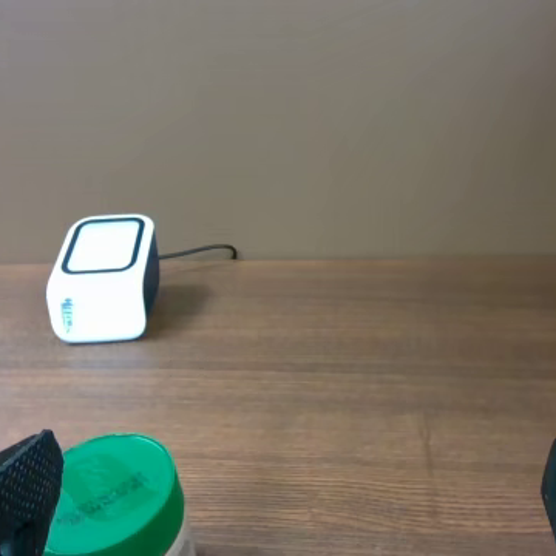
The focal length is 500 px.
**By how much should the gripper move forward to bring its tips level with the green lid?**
7.4cm ahead.

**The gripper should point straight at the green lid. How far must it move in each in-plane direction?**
7.5cm to the left and 10.0cm down in the gripper's frame.

